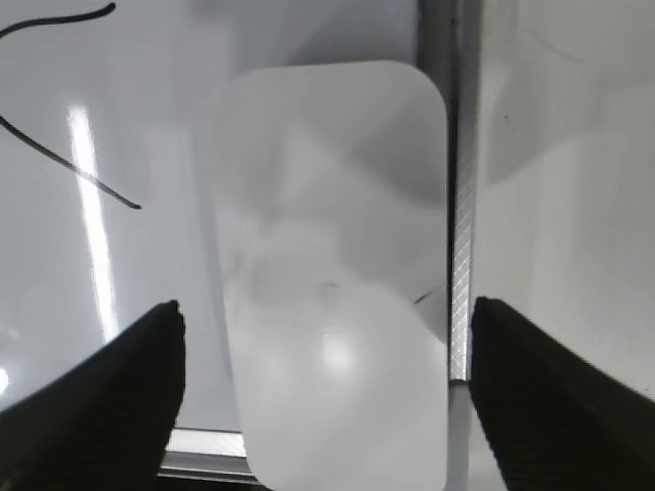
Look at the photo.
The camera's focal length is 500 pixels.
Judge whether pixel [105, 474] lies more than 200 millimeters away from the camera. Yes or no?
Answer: no
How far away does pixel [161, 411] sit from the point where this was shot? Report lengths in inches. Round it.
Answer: 4 inches
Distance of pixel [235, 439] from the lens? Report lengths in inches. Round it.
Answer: 7 inches
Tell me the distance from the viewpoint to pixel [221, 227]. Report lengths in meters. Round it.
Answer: 0.14 meters
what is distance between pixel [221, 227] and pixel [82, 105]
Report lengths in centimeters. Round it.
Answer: 7 centimeters
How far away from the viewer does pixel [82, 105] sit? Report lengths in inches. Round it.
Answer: 6 inches
